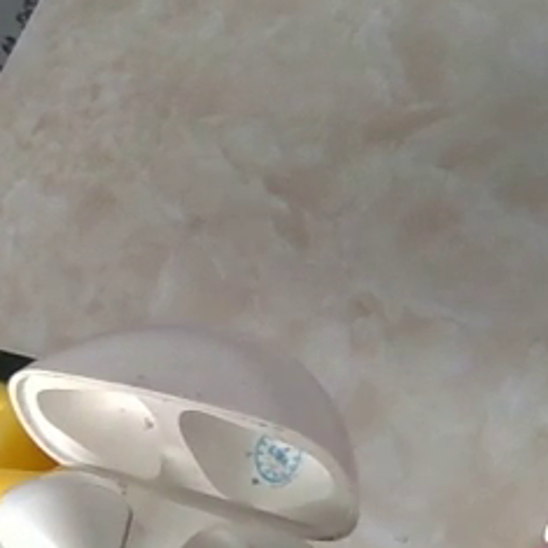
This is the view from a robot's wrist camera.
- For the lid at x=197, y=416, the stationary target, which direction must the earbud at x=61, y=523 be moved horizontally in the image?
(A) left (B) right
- (B) right
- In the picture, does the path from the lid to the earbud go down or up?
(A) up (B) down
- (B) down
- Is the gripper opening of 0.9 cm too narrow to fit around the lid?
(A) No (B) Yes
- (B) Yes
